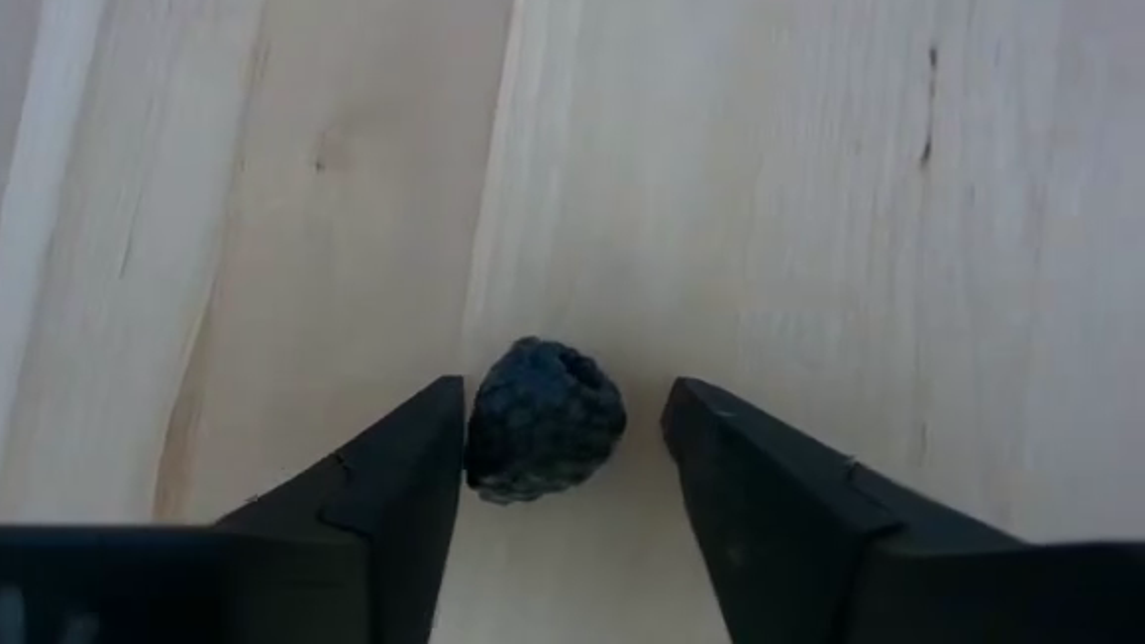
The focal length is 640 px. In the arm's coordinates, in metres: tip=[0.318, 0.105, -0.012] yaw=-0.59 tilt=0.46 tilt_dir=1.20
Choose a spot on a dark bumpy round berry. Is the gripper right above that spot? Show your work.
Dark bumpy round berry: at (543, 419)
Going straight down, the gripper lands at: (576, 405)
Error right in the picture ≈ -0.004 m
Error up in the picture ≈ -0.001 m
Picture right, in the arm's axes = (cos(yaw), sin(yaw)) = (cos(-0.59), sin(-0.59)) = (0.831, -0.556)
Picture up, in the arm's axes = (-sin(yaw), cos(yaw)) = (0.556, 0.831)
Move = error right · picture right + error up · picture up = -0.004 · (0.831, -0.556) + (-0.001) · (0.556, 0.831) = (-0.004, 0.001) m
Target = tip + move = (0.318, 0.105) + (-0.004, 0.001) = (0.314, 0.106) m
Distance to move = √((-0.004)² + 0.001²) = 0.004 m
Lined up (within 0.02 m)? 0.004 < 0.02, so yes
